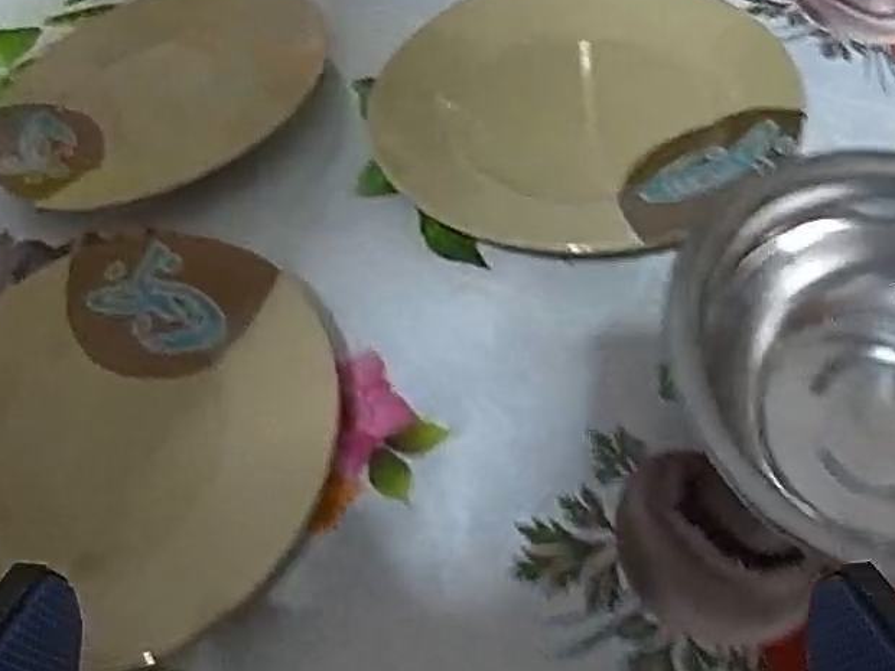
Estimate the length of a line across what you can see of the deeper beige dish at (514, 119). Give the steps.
True span ≈ 12.7 cm
Edge pixels: (367, 114), (735, 114)
Span in the image = 735 − 367 = 368 px
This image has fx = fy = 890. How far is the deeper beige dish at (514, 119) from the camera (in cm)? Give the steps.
Depth = focal length × true span / span in the image = 890 × 12.7 / 368 = 30.7 cm
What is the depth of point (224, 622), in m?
0.213
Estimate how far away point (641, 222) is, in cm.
25.3
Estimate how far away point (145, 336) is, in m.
0.271
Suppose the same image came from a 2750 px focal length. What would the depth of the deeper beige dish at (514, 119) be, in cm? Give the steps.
Depth = focal length × true span / span in the image = 2750 × 12.7 / 368 = 94.9 cm
